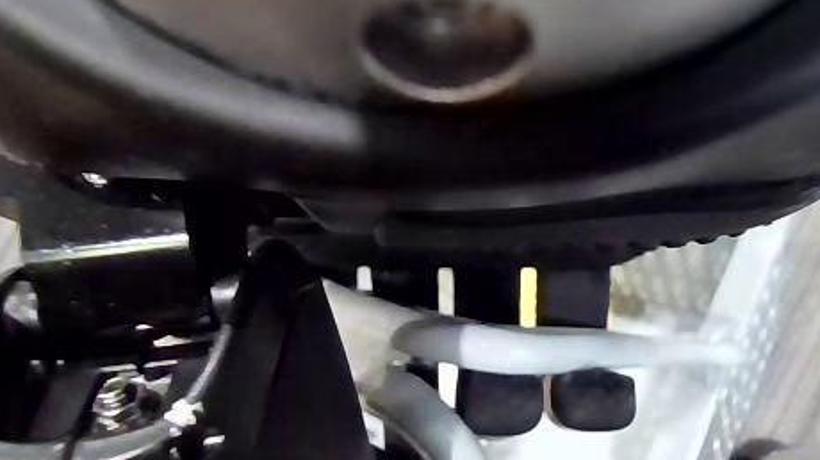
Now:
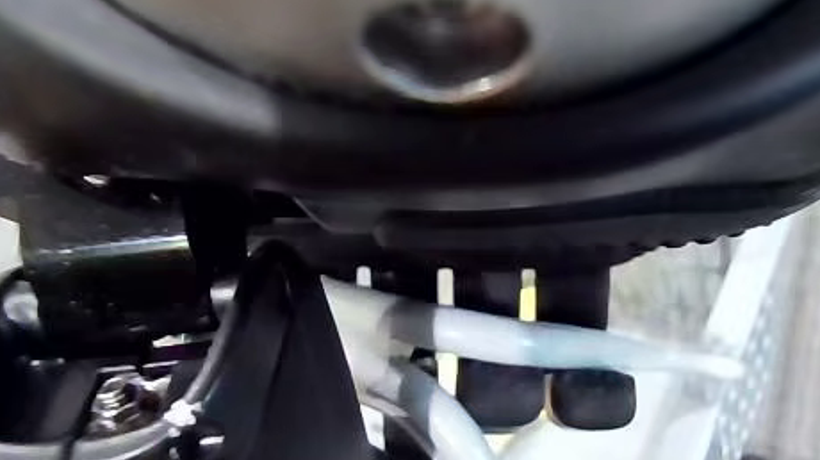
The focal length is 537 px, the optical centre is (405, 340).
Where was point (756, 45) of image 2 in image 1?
on the gripper
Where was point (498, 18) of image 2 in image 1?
on the gripper
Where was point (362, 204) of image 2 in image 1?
on the gripper
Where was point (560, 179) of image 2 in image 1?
on the gripper
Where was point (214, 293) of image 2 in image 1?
on the gripper
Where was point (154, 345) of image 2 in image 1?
on the gripper
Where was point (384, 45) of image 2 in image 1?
on the gripper
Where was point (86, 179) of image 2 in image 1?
on the gripper
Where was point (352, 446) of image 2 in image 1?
on the gripper
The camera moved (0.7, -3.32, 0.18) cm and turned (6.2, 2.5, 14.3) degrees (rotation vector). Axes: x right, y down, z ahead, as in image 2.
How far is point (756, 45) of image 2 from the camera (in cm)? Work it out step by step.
Same point in image 1: it moves with the camera, so can't triangulate
Estimated depth ≈ 5.1 cm
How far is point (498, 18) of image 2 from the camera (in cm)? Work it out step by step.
Same point in image 1: it moves with the camera, so can't triangulate
Estimated depth ≈ 4.5 cm
